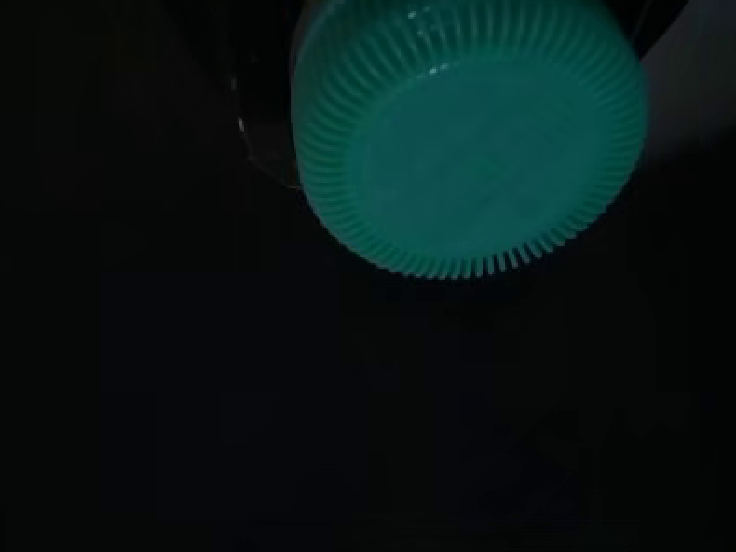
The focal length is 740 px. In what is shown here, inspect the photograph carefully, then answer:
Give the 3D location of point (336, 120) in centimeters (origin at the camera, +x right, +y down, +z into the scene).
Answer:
(-0.3, -1.4, 6.6)

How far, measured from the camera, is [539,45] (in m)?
0.063

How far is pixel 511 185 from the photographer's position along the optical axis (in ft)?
0.235

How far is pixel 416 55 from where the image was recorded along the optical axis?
6.2 cm

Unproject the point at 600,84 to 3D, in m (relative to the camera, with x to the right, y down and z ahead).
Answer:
(0.021, -0.017, 0.066)

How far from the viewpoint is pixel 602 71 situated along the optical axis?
0.066 metres

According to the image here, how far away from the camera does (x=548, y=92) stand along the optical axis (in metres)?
0.066

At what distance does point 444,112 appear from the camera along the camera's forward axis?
66mm

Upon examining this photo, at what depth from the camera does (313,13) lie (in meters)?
0.067

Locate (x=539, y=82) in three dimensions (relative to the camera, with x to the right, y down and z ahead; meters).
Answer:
(0.015, -0.017, 0.065)

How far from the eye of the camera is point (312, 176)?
0.071 meters

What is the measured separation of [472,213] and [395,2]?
0.86 inches

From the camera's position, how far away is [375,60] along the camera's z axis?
0.063 meters
